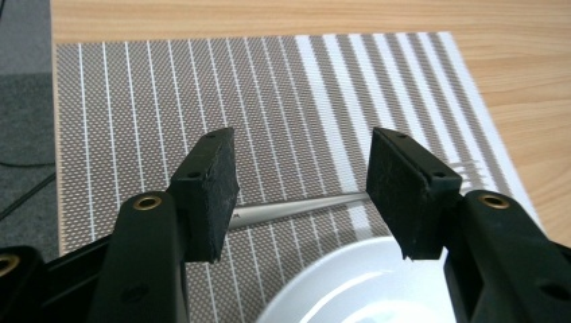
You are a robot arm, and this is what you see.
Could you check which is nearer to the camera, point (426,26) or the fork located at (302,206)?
The fork located at (302,206)

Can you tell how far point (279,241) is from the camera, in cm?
Approximately 16.7 centimetres

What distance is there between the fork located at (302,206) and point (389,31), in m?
Approximately 0.171 metres

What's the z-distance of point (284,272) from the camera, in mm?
Approximately 162 millimetres

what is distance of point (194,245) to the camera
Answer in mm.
Approximately 80 millimetres

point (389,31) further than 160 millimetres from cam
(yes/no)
Yes

